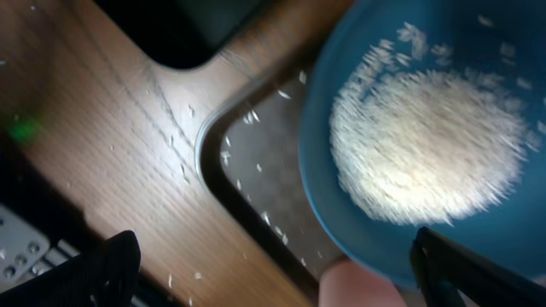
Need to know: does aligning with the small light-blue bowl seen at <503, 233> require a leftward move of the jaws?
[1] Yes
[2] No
2
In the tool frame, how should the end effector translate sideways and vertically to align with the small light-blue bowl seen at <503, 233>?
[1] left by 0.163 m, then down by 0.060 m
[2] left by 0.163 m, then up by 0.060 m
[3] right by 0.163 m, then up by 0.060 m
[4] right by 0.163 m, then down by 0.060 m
4
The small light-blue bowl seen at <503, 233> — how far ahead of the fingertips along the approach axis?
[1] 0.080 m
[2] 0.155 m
1
